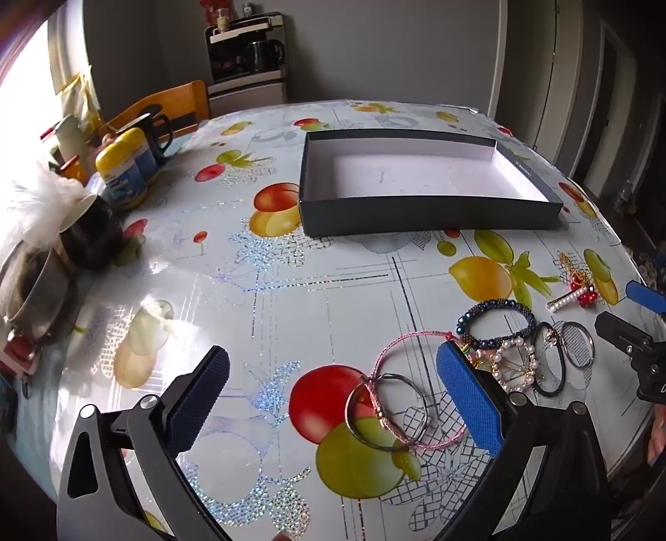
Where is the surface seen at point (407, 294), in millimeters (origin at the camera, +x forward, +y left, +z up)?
(187, -56, -14)

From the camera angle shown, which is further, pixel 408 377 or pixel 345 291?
pixel 345 291

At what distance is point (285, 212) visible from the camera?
257mm

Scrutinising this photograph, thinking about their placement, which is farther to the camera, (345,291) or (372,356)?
(345,291)

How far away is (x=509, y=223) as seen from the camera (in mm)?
221

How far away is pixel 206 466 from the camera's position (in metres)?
0.11

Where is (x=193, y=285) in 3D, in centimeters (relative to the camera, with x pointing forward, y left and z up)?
(20.2, 12.3, -0.9)

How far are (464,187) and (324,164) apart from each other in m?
0.18

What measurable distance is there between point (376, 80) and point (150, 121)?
49.49 inches

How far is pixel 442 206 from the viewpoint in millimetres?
204

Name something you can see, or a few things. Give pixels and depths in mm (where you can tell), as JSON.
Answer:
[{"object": "dark mug", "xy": [156, 133]}, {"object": "silver bangle", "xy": [577, 343]}, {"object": "dark blue bead bracelet", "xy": [495, 323]}, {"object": "wooden chair", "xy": [167, 104], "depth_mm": 514}, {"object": "black hair tie", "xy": [550, 360]}, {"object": "metal pot", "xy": [33, 291]}]

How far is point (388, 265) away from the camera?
8.10 inches

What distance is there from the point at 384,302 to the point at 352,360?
50mm

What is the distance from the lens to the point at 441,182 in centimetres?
27.8

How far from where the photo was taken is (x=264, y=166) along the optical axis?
330 mm

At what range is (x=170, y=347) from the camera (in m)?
0.17

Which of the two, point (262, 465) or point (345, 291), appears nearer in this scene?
point (262, 465)

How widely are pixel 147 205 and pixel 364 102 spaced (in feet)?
1.78
